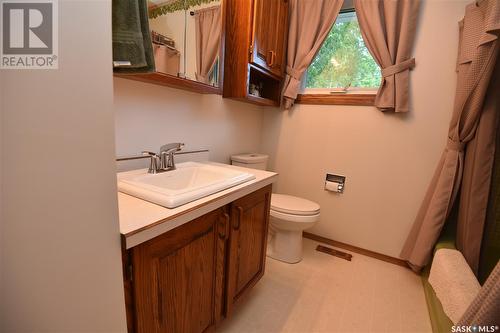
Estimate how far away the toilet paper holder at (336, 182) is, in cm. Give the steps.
Endpoints: (324, 181), (344, 184)
True span: about 18.0 cm
Apparent span = sqrt((344 - 324)^2 + (184 - 181)^2) = 20 px
Focal length: about 230 px
Depth = focal length * true span / apparent span = 230 * 18.0 / 20 = 207.0 cm
